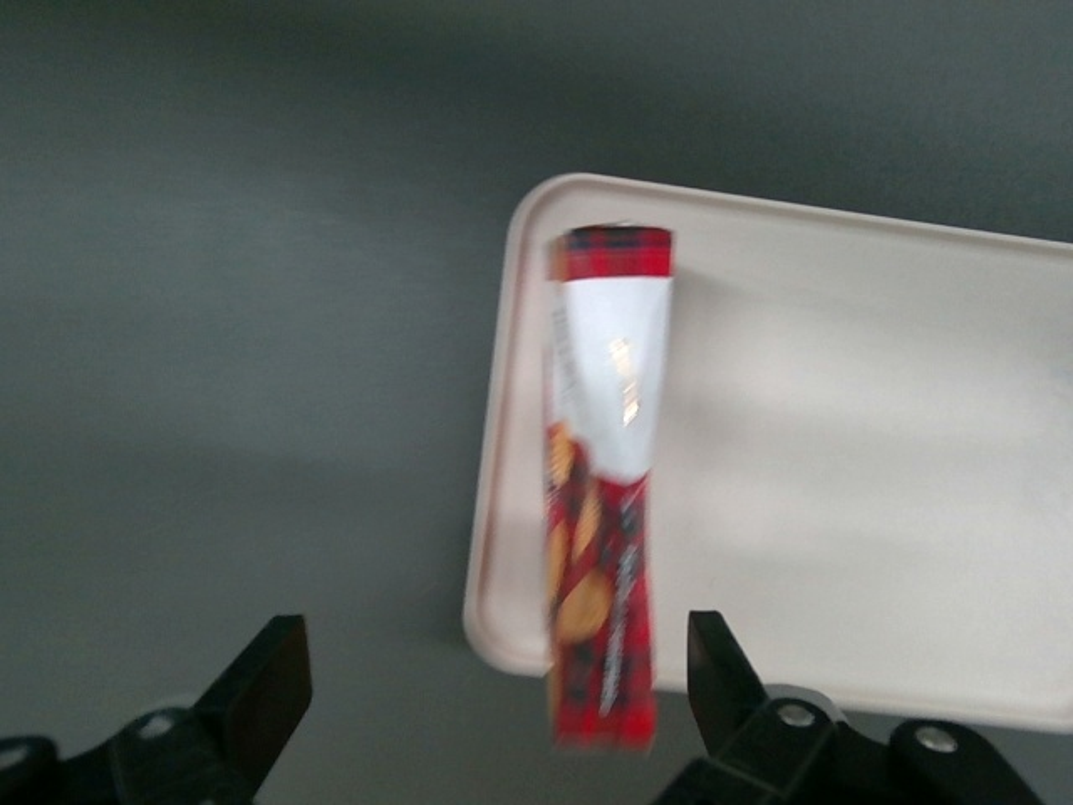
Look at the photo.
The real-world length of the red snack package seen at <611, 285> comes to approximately 20.7 cm.
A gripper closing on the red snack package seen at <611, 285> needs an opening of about 4.2 cm.
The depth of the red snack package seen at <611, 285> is 23.8 cm.
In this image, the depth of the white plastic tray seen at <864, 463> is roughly 34.9 cm.
